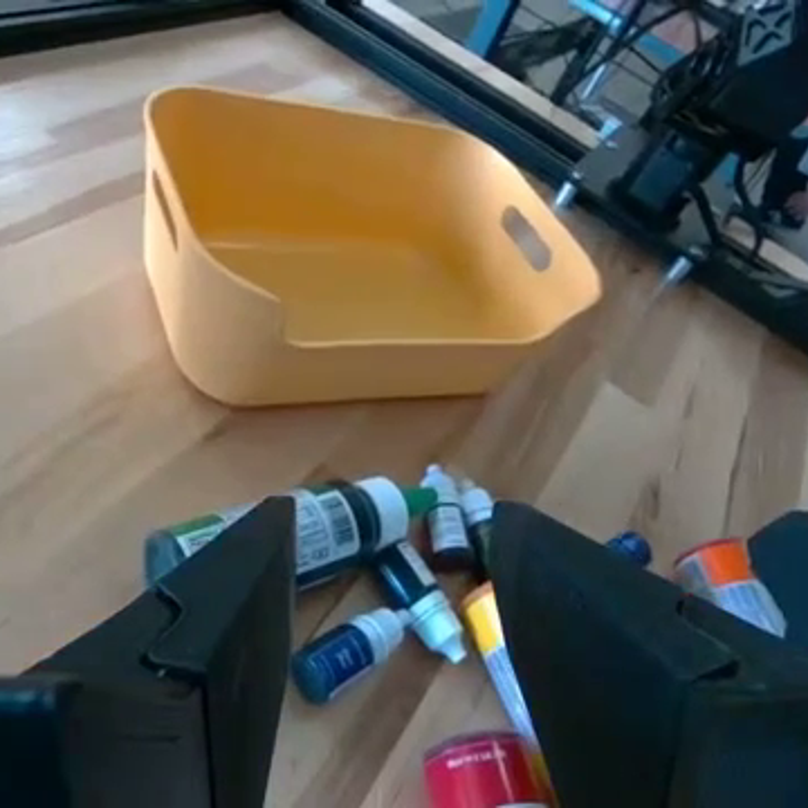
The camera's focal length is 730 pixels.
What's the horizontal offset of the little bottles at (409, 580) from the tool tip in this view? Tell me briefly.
For the little bottles at (409, 580): 0.6in right.

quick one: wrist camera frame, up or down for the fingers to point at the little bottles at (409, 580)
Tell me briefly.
Shift down, then it points at the little bottles at (409, 580).

